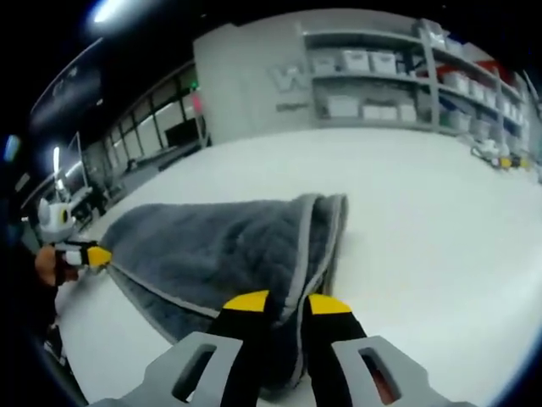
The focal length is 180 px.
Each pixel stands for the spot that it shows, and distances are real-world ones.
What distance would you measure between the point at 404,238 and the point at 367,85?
268.3 cm

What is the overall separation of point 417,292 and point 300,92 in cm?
270.6

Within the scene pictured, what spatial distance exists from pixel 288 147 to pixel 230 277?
0.56 meters

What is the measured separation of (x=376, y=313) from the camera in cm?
10.5

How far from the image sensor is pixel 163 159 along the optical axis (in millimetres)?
1860

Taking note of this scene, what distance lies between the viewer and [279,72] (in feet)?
6.59

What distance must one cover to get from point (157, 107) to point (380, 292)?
15.968 feet

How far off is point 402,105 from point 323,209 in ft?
8.22

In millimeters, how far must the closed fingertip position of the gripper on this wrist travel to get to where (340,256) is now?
57

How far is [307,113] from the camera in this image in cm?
230.4

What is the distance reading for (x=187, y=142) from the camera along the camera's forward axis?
238.9cm

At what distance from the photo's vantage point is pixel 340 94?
2026 mm

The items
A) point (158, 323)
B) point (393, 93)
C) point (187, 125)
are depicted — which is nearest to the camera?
point (158, 323)

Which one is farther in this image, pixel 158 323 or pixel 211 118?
pixel 211 118

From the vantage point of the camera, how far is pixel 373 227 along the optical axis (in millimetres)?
186

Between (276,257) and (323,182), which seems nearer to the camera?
(276,257)

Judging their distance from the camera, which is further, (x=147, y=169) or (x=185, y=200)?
(x=147, y=169)

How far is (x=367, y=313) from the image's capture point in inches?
4.22

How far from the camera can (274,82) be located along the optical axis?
2112mm

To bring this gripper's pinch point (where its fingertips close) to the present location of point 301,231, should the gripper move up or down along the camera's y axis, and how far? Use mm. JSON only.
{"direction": "up", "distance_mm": 42}

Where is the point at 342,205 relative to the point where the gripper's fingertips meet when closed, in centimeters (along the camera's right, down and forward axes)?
(4.0, -6.1, 2.0)

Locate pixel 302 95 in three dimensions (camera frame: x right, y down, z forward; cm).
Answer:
(29.9, -166.8, 216.7)

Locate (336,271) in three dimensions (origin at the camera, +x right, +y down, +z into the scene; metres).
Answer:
(0.048, 0.052, 0.147)

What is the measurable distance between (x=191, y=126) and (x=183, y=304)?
363.4cm

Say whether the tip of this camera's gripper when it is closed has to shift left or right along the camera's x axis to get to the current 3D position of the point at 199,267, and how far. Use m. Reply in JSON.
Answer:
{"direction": "left", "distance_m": 0.083}

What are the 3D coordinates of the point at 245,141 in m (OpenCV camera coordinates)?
(-0.205, -0.397, 0.936)

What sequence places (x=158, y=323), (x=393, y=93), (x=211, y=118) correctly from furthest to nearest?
(x=211, y=118) → (x=393, y=93) → (x=158, y=323)
